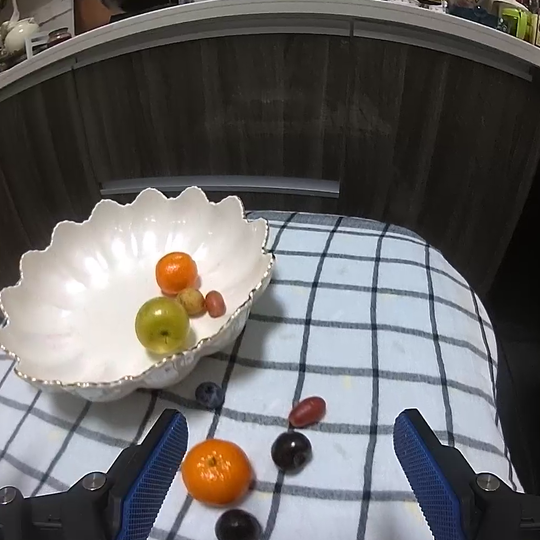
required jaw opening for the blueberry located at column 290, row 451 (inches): 1.1
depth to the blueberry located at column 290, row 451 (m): 0.211
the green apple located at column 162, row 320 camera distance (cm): 25.8
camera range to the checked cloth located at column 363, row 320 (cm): 31.9
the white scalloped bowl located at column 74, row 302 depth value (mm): 322
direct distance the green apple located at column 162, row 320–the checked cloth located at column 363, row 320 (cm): 18.2
